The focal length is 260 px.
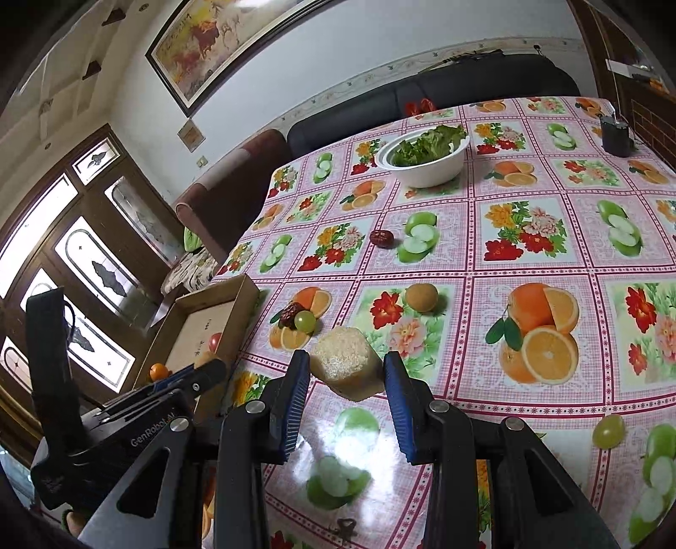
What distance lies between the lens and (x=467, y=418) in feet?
0.225

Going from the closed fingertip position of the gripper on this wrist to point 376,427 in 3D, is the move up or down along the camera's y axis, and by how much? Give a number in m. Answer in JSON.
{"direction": "down", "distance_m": 0.065}

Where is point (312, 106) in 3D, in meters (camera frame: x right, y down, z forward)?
(-0.231, -1.301, 1.496)

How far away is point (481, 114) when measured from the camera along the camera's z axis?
0.363 metres

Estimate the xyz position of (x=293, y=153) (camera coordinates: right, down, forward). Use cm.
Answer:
(-34.5, -92.2, 156.0)

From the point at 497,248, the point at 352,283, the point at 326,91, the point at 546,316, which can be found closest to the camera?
the point at 546,316

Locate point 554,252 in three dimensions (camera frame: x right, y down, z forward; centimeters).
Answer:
(19.7, -3.6, 18.5)

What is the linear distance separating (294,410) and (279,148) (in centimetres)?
199.0

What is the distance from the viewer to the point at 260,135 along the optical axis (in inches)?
63.99

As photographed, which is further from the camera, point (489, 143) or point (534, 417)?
point (489, 143)

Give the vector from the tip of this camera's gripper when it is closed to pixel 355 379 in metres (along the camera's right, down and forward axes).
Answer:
(0.004, 0.003, -0.018)

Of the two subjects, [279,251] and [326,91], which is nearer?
[279,251]

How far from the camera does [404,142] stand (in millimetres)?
353

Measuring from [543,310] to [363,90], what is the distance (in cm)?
174.0

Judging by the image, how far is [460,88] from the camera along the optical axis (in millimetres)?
930

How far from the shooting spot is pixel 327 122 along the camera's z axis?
4.492ft

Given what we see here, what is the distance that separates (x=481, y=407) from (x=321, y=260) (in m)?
0.270

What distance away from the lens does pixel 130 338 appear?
7.412 feet

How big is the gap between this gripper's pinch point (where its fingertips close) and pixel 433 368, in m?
0.090

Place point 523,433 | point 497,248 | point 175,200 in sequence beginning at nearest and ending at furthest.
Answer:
1. point 523,433
2. point 497,248
3. point 175,200

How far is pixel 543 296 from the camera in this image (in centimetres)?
16.9

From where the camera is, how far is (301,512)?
0.142 m

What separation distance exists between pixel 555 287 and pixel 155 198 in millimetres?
3748

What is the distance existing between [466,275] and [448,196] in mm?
140

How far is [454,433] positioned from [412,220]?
0.287m

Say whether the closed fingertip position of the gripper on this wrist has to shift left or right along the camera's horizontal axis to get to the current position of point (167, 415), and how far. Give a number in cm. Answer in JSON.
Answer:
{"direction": "left", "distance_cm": 9.4}

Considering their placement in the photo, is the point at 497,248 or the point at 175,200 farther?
the point at 175,200
